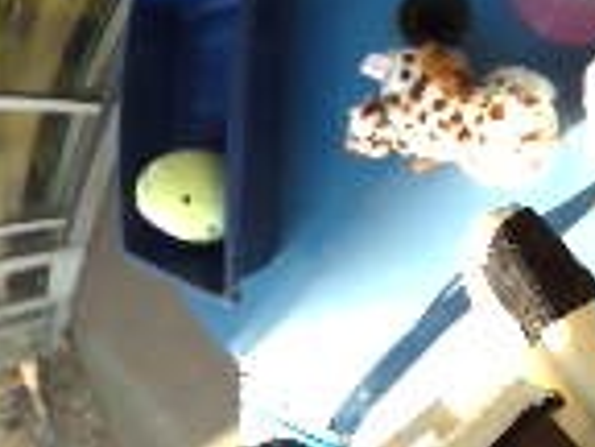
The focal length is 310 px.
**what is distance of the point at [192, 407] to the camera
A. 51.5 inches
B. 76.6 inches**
B. 76.6 inches

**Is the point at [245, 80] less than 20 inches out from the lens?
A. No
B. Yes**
B. Yes

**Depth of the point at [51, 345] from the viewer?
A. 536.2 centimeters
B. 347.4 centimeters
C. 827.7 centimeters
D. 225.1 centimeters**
B. 347.4 centimeters

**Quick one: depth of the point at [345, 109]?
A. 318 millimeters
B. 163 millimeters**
A. 318 millimeters

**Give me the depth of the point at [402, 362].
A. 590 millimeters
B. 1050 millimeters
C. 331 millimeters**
C. 331 millimeters

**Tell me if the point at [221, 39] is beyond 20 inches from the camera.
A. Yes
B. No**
B. No

